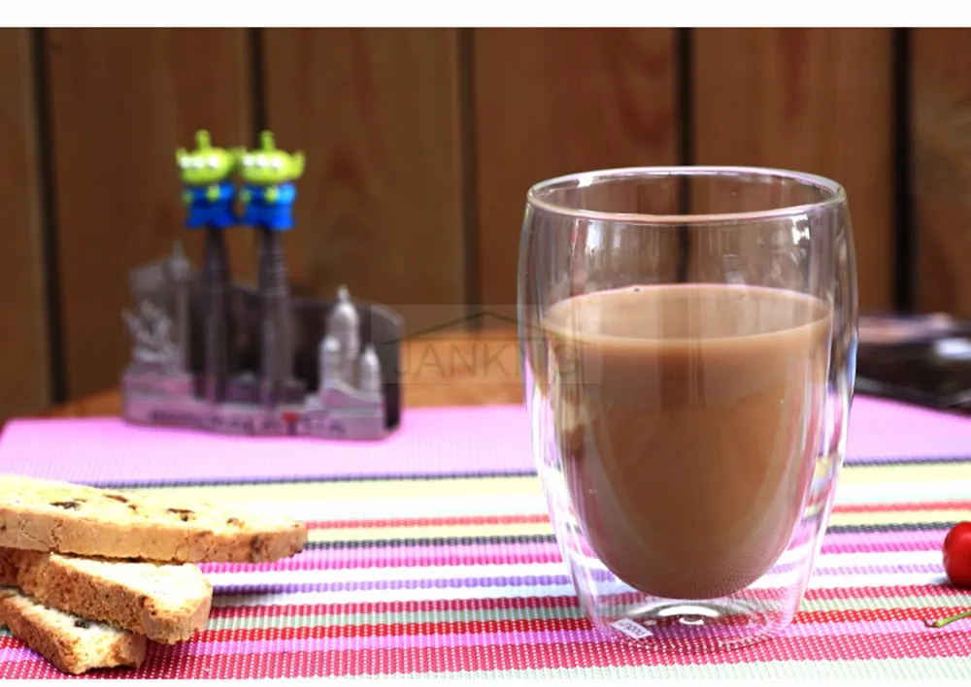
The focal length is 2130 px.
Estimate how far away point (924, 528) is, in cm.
62.3
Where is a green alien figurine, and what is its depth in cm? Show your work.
Pixel: (269, 184)
Opposite edges: (268, 229), (270, 133)
Size in pixels = √((270 − 268)² + (229 − 133)²) = 96 px
Actual size ≈ 3.4 cm
Distance = focal length × actual size / size in pixels = 2130 × 3.4 / 96 = 75.4 cm
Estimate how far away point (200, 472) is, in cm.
70.2
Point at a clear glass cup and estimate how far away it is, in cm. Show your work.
Pixel: (688, 392)
Opposite edges: (685, 167), (692, 648)
Size in pixels = √((692 − 685)² + (648 − 167)²) = 481 px
Actual size ≈ 12.3 cm
Distance = focal length × actual size / size in pixels = 2130 × 12.3 / 481 = 54.5 cm
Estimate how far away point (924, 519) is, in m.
0.631
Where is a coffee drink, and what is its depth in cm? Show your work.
Pixel: (688, 427)
Opposite edges: (686, 284), (688, 599)
Size in pixels = √((688 − 686)² + (599 − 284)²) = 315 px
Actual size ≈ 8.0 cm
Distance = focal length × actual size / size in pixels = 2130 × 8.0 / 315 = 54.1 cm
